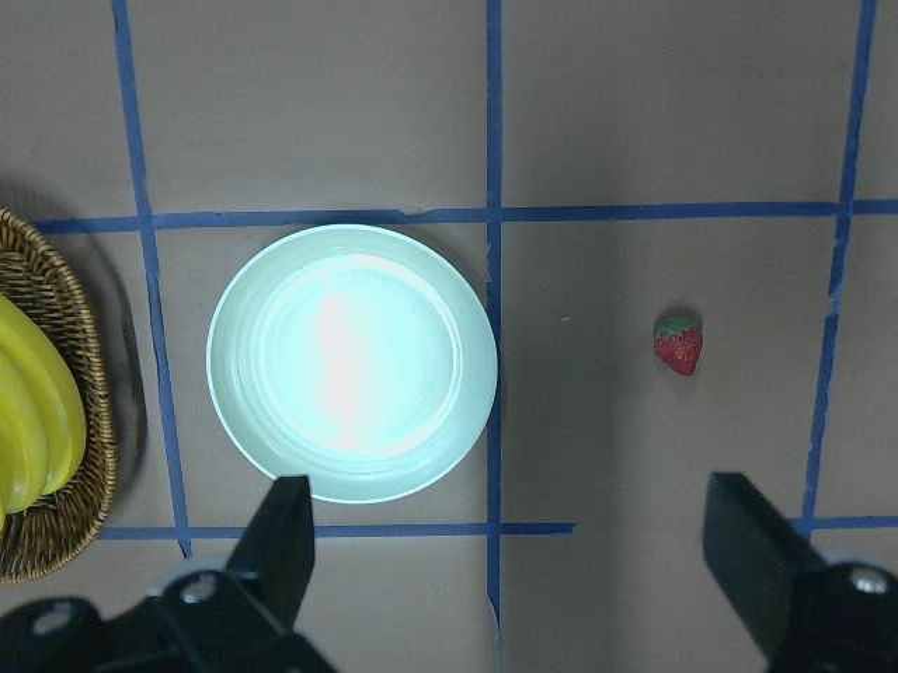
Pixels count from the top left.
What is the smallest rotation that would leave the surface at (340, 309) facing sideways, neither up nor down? 89 degrees
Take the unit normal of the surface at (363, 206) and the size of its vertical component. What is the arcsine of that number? 90 degrees
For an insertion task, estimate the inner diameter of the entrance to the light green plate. 19 cm
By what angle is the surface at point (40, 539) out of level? 37 degrees
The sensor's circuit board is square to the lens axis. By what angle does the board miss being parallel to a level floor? 14 degrees
